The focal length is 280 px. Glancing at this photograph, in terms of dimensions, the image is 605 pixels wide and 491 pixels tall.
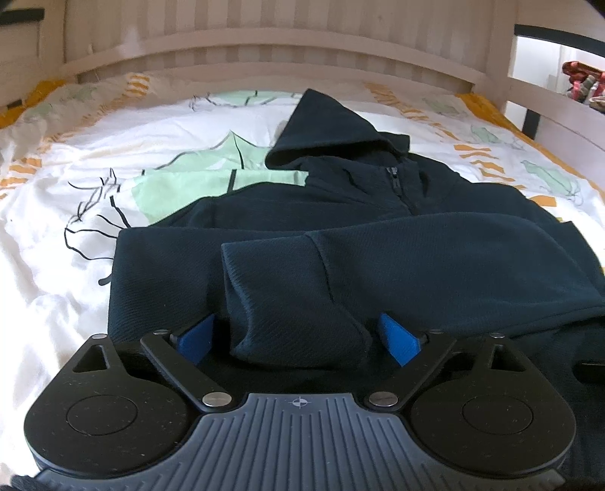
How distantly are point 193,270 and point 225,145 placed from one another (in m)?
0.27

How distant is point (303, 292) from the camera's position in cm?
12.7

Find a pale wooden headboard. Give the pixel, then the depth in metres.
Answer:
[303,42], 0.779 metres

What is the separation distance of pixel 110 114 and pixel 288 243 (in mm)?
682

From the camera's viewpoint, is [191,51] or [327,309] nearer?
[327,309]

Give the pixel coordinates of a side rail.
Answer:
[548, 98]

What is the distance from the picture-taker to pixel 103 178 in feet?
0.89

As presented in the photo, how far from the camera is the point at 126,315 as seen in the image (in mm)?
115

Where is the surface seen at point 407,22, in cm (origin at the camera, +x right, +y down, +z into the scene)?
(41.8, -88.5, 74.6)

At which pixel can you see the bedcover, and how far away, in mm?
(57, 246), 162 mm

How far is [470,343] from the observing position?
8.1 centimetres

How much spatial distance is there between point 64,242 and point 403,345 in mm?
239

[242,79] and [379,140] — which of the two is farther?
[242,79]

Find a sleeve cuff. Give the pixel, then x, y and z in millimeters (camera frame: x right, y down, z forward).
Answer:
(295, 302), at (-1, 22, 122)

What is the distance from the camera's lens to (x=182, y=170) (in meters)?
0.31

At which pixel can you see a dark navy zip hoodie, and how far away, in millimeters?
(340,212), 219 millimeters

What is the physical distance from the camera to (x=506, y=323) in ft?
0.37

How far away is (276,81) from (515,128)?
840mm

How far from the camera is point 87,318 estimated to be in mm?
125

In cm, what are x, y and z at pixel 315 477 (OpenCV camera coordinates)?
(0.3, 4.0, 3.8)

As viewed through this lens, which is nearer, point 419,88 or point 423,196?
point 423,196

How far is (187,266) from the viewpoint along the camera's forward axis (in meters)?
0.15
